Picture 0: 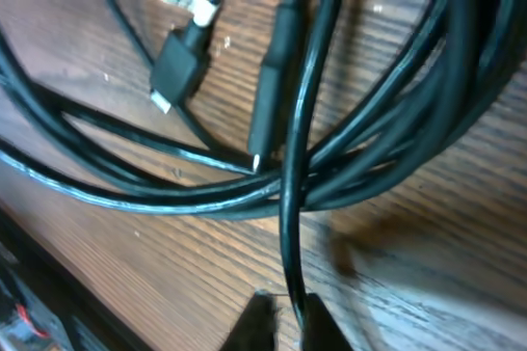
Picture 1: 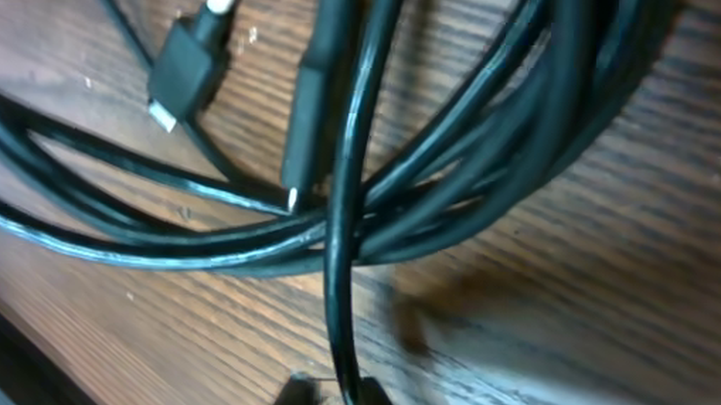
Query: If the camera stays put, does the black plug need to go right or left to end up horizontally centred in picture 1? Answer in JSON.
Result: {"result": "right"}
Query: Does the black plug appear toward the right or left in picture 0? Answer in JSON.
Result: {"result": "left"}
